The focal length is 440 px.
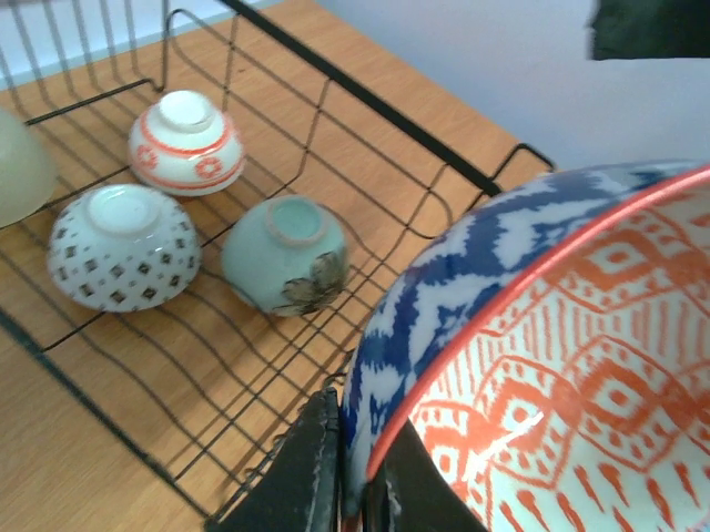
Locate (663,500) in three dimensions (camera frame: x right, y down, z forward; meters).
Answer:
(0.095, 0.072, 0.130)

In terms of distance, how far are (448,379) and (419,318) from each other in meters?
0.057

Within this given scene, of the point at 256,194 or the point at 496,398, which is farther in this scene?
the point at 256,194

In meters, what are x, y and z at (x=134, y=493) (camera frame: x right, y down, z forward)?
(-0.149, 0.159, 0.296)

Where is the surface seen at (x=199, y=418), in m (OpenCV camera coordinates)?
(-0.118, 0.120, 0.333)

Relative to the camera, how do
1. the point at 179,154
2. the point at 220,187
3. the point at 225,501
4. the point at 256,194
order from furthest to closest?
the point at 256,194 → the point at 220,187 → the point at 179,154 → the point at 225,501

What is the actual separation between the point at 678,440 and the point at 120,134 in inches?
20.36

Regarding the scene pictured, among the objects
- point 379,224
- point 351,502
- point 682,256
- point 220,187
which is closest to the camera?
point 351,502

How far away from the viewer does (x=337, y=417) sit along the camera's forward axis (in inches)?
3.09

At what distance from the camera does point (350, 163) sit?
55.2cm

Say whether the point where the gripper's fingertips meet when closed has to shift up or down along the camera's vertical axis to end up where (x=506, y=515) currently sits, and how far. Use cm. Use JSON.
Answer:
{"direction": "down", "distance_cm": 4.1}

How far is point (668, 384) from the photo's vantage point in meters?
0.134

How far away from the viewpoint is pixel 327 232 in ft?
1.235

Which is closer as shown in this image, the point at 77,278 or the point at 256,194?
the point at 77,278

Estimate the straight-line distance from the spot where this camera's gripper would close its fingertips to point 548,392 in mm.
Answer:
72

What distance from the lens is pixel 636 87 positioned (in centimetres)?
61.3

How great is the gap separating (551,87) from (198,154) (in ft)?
1.809

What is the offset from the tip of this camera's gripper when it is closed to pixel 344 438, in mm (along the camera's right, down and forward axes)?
(-2, -2, -17)

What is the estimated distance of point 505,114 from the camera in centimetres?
72.8

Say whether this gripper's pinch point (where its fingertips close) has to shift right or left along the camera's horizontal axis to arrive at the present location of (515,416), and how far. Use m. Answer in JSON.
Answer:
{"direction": "right", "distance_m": 0.050}

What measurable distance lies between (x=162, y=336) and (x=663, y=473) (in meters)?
0.340

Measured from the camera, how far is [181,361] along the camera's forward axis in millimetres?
352

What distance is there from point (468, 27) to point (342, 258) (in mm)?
510

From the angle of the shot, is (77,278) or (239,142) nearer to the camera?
(77,278)

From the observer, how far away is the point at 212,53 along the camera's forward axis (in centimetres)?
60.0

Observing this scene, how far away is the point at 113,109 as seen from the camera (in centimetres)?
48.2

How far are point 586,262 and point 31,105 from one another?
0.546 metres
